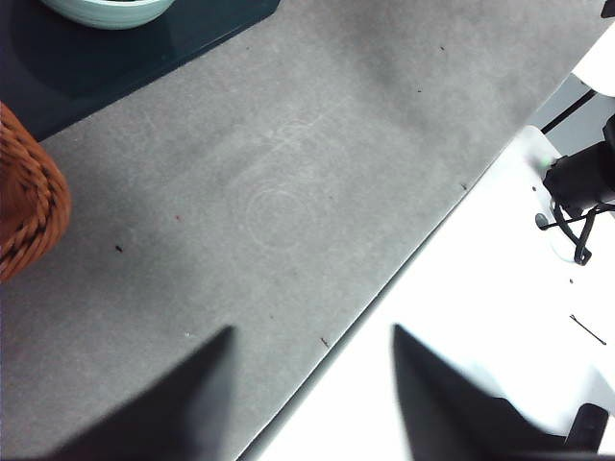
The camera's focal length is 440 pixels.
- How far to the side of the end effector does the wicker basket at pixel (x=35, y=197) lie?
- 14.2 centimetres to the left or so.
- Estimate how far from the lens the wicker basket is.
- Maybe 22.1 centimetres.
